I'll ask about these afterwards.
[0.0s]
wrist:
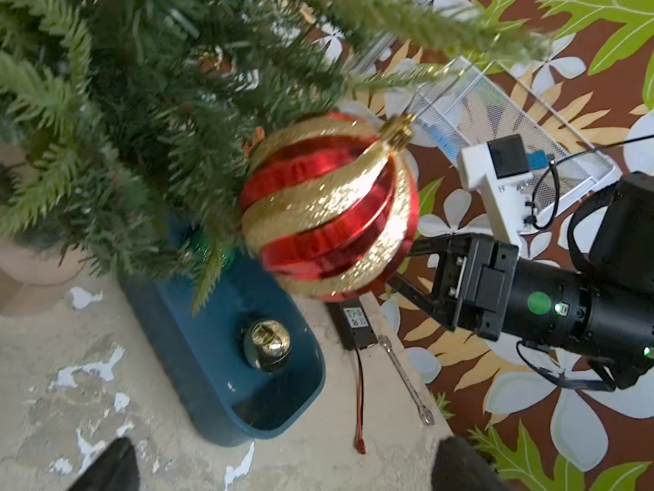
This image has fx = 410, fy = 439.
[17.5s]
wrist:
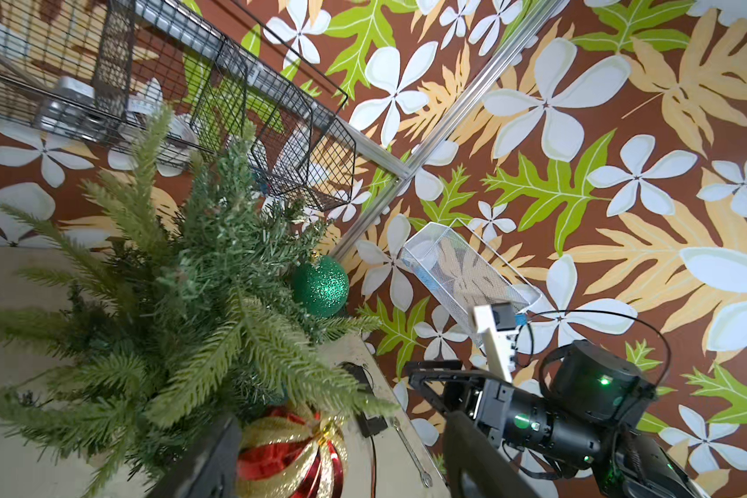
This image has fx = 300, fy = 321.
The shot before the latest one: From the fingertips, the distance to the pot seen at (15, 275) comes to 29cm.
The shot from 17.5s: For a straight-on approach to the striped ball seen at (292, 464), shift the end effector 3cm left and 9cm down.
